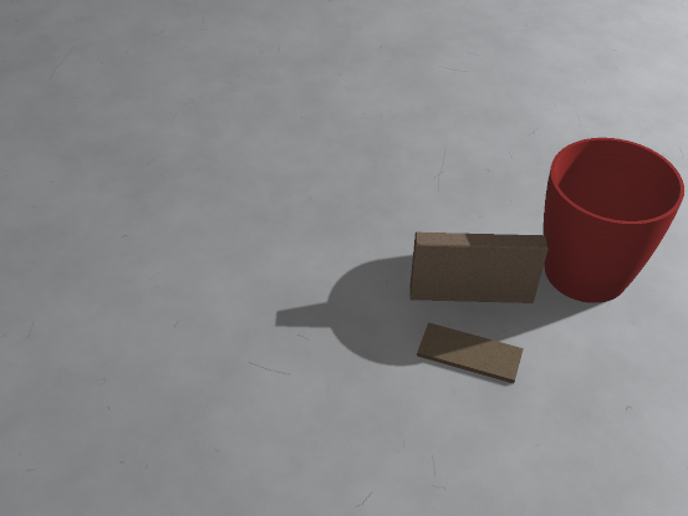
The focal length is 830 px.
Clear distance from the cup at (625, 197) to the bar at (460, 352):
6 centimeters
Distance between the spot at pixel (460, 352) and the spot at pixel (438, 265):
6 centimeters
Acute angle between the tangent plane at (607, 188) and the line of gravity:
8 deg
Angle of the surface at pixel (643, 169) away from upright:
4 deg
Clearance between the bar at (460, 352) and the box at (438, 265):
2 centimeters
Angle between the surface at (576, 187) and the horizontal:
83 deg
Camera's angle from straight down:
44 deg
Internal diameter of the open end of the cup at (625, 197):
8 centimeters
